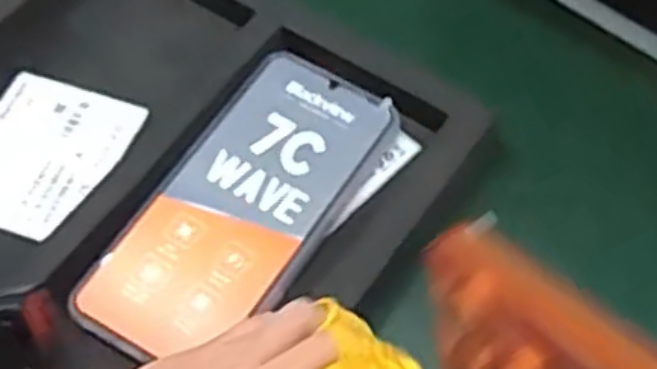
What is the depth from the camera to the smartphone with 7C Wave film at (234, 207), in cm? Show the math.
Opposite edges: (350, 83), (128, 352)
Actual size across the view ~ 16.3 cm
Apparent size = sqrt((350 - 128)**2 + (352 - 83)**2) = 349 px
Focal length ~ 860 px
Depth = focal length * actual size / apparent size = 860 * 16.3 / 349 = 40.2 cm
